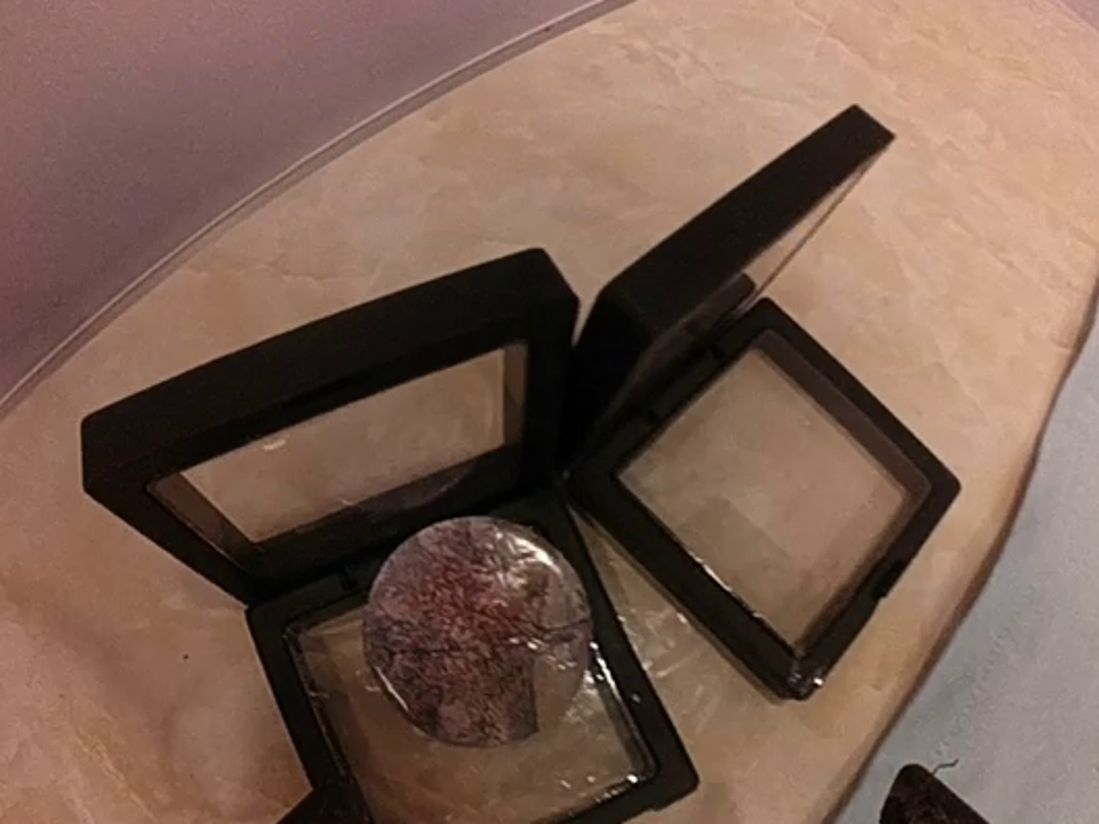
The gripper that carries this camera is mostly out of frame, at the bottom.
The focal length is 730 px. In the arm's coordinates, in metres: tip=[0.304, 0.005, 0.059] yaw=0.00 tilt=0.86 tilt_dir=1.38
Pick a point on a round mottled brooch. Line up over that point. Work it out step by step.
Round mottled brooch: at (472, 626)
Where the gripper would land: (574, 792)
Gap right in the picture ≈ -0.021 m
Gap up in the picture ≈ 0.032 m
Picture right, in the arm's axes = (cos(yaw), sin(yaw)) = (cos(0.00), sin(0.00)) = (1.000, 0.000)
Picture up, in the arm's axes = (-sin(yaw), cos(yaw)) = (0.000, 1.000)
Move = gap right × picture right + gap up × picture up = -0.021 × (1.000, 0.000) + 0.032 × (0.000, 1.000) = (-0.021, 0.032) m
Target = tip + move = (0.304, 0.005) + (-0.021, 0.032) = (0.283, 0.037) m
Distance to move = √((-0.021)² + 0.032²) = 0.038 m
Already lined up (within 0.02 m)? 0.038 ≥ 0.02, so no
